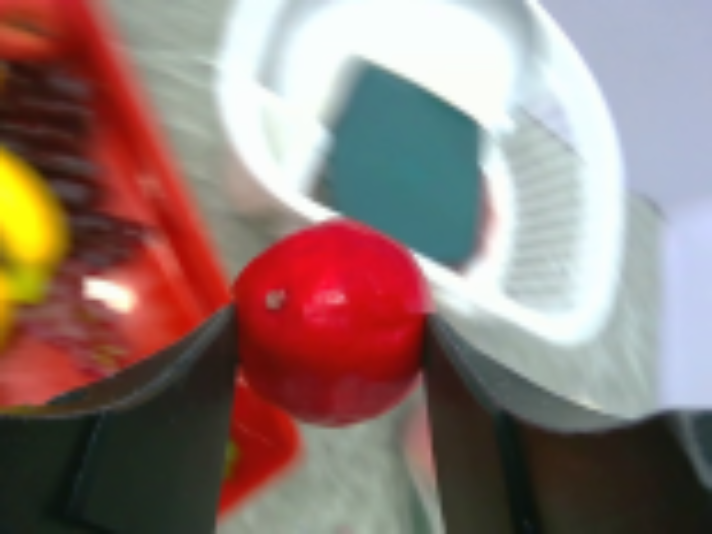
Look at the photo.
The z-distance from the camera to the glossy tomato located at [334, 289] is 0.13 m.
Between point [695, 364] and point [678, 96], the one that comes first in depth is point [678, 96].
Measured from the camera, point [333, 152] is 0.38 m away.
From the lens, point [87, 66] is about 0.35 m away.
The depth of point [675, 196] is 0.77 m.
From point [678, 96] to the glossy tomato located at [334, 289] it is 0.66 m.
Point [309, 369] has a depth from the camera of 0.13 m.
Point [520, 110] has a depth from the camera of 0.52 m.
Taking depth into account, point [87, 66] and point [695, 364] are 0.94 m apart.
